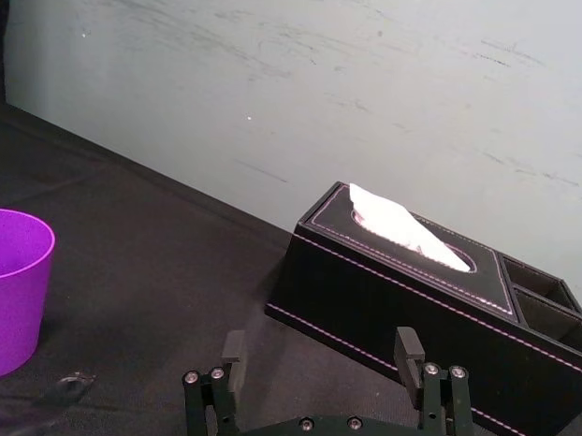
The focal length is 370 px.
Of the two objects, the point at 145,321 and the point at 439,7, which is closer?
the point at 145,321

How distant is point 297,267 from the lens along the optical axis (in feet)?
0.958

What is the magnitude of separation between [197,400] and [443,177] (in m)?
0.568

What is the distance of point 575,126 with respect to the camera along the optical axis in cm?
52.3

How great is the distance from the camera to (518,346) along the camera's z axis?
0.248 metres

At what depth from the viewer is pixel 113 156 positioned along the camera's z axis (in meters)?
0.489

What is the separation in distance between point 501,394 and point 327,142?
1.589ft

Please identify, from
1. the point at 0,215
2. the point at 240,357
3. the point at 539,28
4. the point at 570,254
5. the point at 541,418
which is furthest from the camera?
the point at 570,254

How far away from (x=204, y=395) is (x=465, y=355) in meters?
0.203

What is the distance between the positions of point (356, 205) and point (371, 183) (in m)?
0.358

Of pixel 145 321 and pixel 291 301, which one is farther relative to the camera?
pixel 291 301

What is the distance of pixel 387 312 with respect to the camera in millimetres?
276

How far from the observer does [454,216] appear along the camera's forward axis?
2.054 ft

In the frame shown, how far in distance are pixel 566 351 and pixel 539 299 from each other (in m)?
0.064

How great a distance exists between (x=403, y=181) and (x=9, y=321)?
1.878 feet

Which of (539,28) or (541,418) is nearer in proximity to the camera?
(541,418)

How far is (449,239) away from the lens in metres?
0.339

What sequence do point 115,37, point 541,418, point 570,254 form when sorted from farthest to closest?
point 115,37
point 570,254
point 541,418

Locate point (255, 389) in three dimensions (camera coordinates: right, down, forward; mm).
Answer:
(-24, 119, 254)

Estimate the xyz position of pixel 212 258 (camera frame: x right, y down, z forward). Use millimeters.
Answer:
(-77, 40, 367)

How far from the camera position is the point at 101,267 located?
1.022ft

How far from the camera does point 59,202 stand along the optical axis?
1.213 feet

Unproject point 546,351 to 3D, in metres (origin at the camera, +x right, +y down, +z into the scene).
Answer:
(0.172, 0.090, 0.242)
